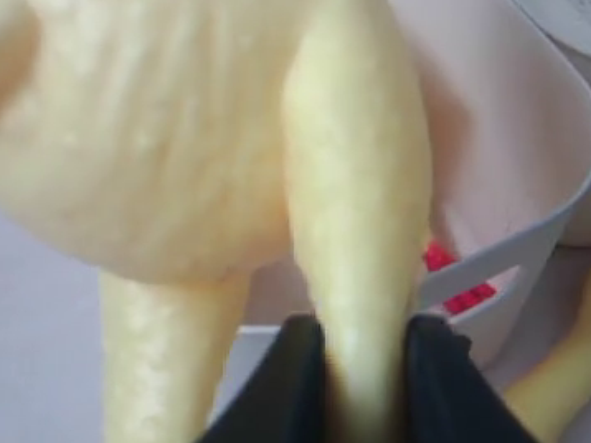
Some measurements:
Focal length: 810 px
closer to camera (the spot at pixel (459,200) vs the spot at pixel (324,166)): spot at pixel (324,166)
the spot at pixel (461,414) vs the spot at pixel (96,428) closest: spot at pixel (461,414)
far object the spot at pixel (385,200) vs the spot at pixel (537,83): spot at pixel (537,83)
